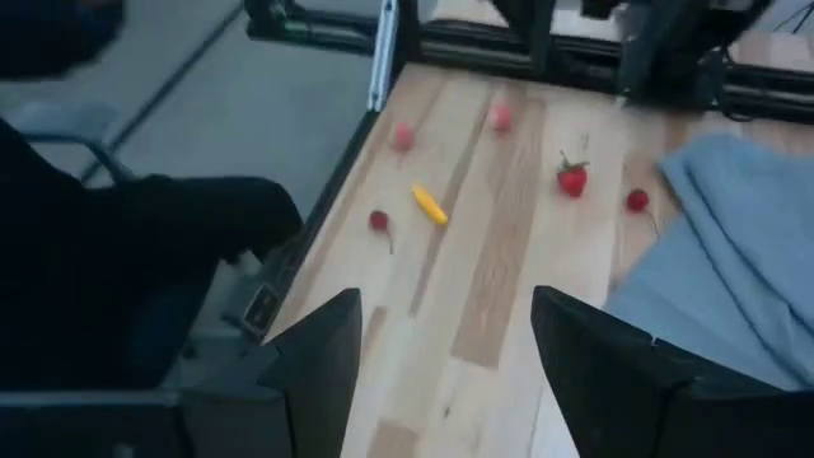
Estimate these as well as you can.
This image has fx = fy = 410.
Query: If the red strawberry at (x=572, y=176) were slid straight up to the top edge of the photo, would it still be in the right half?
Result: yes
Query: If the arm picks up objects in order from the right of the image to the left, which does it grab first, the red strawberry at (x=572, y=176) or the yellow banana?
Result: the red strawberry
